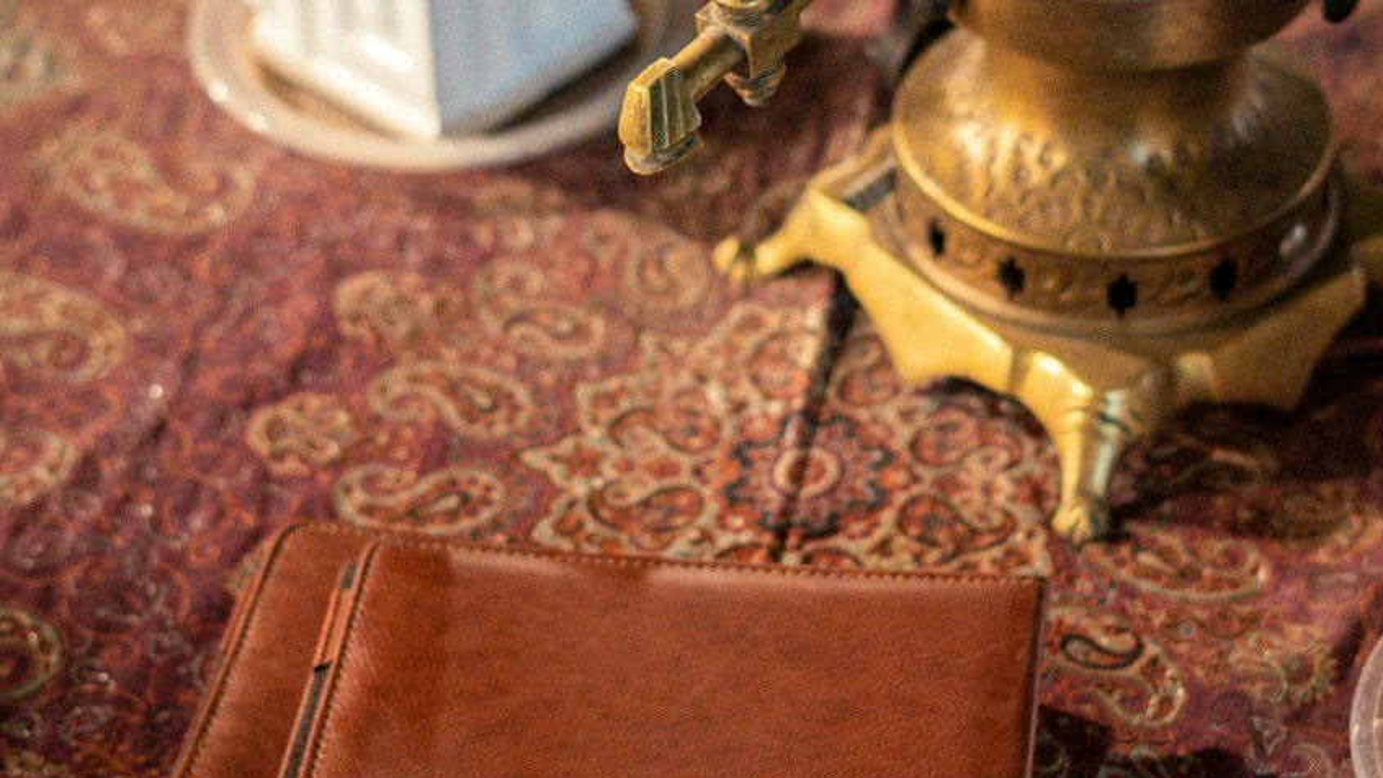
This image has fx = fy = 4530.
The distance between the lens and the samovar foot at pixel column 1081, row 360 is 104.8 cm.
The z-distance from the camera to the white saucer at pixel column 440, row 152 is 112.7 cm.
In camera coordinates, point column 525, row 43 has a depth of 113.3 cm.
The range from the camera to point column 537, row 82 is 114.3 cm.
